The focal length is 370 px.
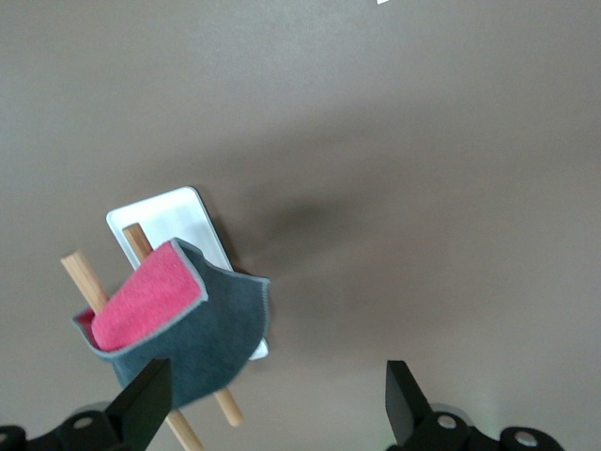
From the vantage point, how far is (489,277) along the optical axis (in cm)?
44.2

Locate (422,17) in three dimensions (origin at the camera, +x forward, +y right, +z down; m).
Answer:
(0.333, 0.110, -0.196)

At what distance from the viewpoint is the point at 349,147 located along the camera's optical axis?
378mm

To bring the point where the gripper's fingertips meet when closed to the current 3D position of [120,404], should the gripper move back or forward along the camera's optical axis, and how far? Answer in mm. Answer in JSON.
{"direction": "back", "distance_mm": 48}

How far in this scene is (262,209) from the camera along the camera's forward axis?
40.3 cm

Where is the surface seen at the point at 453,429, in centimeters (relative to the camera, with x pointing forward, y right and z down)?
(10.0, 4.1, 5.6)

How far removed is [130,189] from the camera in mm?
392

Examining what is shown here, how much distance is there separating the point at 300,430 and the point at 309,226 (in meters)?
0.327

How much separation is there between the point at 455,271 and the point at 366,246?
0.116m

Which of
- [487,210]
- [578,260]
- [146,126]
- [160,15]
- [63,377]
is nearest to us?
[160,15]

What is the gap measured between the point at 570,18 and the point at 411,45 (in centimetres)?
14.7

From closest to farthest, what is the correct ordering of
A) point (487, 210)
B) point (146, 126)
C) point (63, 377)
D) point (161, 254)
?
point (161, 254) → point (146, 126) → point (487, 210) → point (63, 377)

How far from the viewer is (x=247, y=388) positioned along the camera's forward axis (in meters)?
0.504

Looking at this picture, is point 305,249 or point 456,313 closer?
point 305,249

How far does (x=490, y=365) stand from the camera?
1.626 feet

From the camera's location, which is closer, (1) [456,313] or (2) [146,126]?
(2) [146,126]

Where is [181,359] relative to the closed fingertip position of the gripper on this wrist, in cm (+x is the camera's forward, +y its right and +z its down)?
(16.3, -10.0, 5.5)

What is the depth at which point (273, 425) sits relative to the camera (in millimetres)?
532

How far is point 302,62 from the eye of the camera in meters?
0.346

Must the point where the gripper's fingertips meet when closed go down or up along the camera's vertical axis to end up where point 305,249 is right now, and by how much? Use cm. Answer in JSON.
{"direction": "up", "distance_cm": 3.9}

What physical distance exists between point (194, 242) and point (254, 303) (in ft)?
0.315

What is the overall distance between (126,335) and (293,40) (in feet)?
0.979

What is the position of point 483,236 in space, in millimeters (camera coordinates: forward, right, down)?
(420, 208, 8)

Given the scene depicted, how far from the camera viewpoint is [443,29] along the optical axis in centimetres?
33.7

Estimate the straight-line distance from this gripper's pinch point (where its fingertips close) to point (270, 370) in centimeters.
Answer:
35.4

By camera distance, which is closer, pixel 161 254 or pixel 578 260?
pixel 161 254

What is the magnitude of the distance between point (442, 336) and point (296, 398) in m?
0.220
